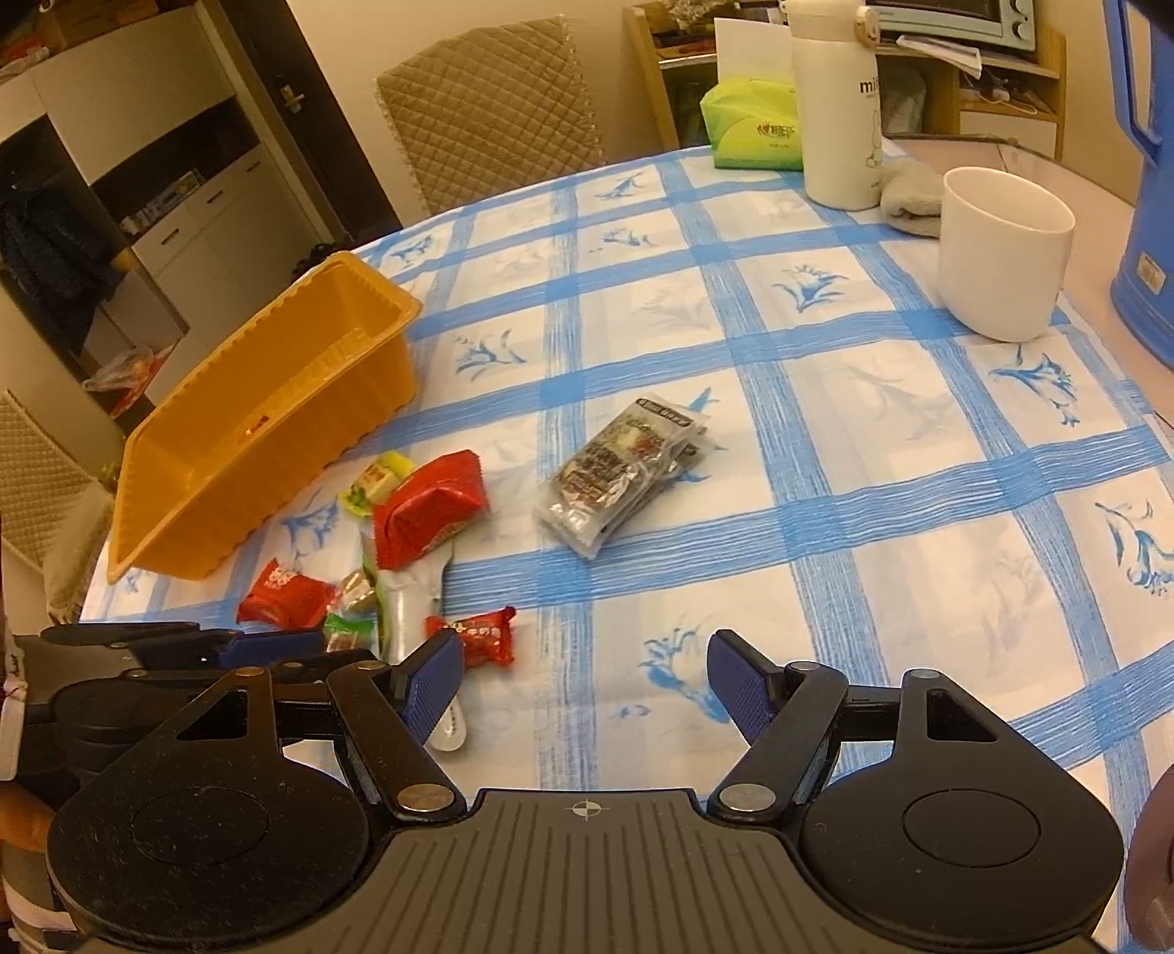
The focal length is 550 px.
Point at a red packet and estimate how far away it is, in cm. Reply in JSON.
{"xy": [434, 505], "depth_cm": 25.2}
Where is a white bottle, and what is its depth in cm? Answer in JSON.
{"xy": [853, 107], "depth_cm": 28.7}
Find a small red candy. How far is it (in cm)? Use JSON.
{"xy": [486, 634], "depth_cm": 21.7}
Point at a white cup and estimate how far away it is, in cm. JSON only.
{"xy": [1009, 233], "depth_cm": 18.7}
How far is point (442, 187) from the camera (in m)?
1.035
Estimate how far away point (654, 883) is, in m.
0.044
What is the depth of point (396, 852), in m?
0.047
